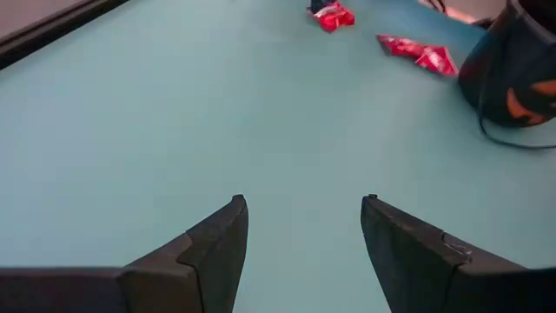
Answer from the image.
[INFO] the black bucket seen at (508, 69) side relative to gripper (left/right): right
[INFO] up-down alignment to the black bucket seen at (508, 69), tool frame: up by 4 cm
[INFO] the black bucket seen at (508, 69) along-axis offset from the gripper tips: 30 cm
